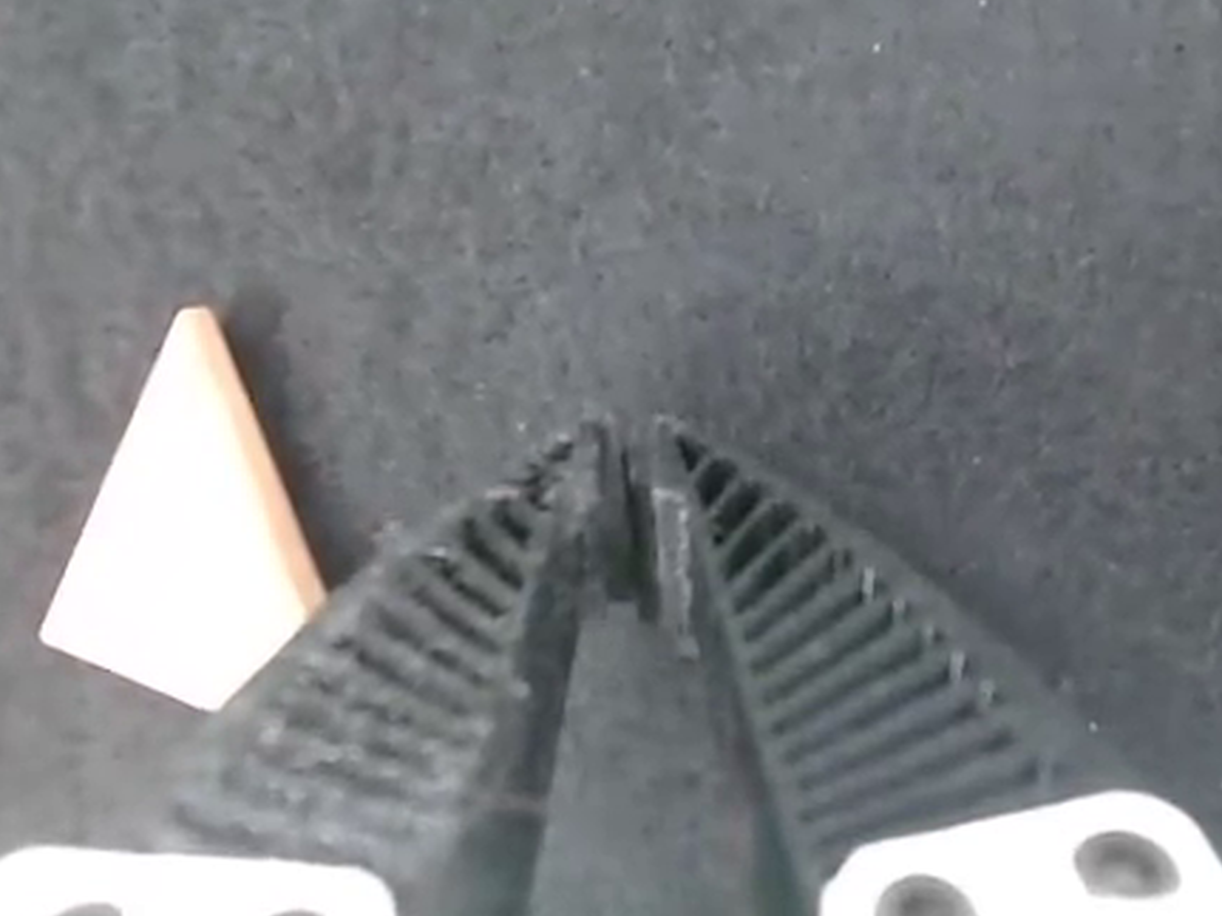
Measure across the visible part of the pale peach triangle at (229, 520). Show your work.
Actual span ≈ 2.2 cm
Edge pixels: (107, 468), (313, 556)
Span in the image = sqrt((313 - 107)^2 + (556 - 468)^2) = 224 px
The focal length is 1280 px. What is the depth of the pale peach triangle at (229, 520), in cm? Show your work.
Distance = focal length * actual span / span in the image = 1280 * 2.2 / 224 = 12.6 cm
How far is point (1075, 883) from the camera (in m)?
0.075
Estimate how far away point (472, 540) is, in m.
0.108
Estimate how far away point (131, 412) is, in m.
0.134
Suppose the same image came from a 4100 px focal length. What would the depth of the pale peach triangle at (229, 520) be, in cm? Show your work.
Distance = focal length * actual span / span in the image = 4100 * 2.2 / 224 = 40.3 cm
